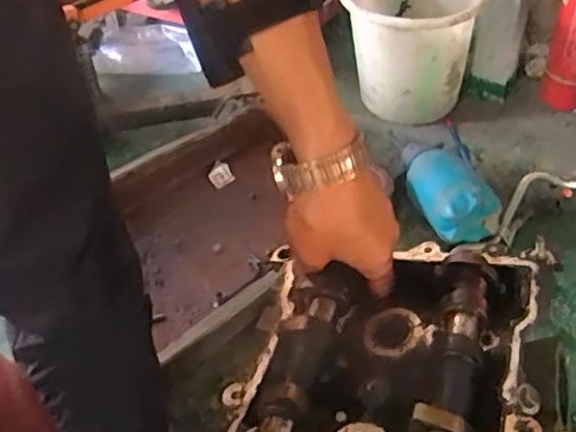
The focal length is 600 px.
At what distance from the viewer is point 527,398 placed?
35.2 cm

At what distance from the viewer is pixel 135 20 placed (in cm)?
176.7

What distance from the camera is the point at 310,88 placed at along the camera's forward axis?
354mm

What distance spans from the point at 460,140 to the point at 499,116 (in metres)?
0.127

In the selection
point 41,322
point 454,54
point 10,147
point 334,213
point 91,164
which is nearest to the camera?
point 334,213

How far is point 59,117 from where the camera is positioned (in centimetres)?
51.8

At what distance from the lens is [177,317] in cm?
112.8

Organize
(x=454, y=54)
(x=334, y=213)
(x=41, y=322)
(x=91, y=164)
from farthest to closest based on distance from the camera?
(x=454, y=54) → (x=41, y=322) → (x=91, y=164) → (x=334, y=213)

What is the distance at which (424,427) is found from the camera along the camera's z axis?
33.9 centimetres

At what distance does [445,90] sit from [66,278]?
96.5cm

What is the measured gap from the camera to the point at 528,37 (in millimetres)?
1468

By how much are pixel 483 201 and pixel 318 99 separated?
74.6 centimetres

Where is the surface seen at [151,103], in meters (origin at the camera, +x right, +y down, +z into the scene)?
(-0.323, -0.279, 1.514)

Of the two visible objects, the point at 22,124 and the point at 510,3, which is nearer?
the point at 22,124

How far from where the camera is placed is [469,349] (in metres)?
0.369

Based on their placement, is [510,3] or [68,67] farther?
[510,3]

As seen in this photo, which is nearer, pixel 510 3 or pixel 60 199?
pixel 60 199

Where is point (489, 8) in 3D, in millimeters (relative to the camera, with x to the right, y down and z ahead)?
(485, -501, 1354)

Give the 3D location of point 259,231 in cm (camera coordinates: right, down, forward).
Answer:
(-5.1, 2.8, 122.7)

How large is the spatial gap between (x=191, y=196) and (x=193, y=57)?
58.3 cm

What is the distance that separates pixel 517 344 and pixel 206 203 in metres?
0.963

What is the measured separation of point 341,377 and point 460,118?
1.178 metres

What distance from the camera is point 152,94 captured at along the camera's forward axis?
153.0cm
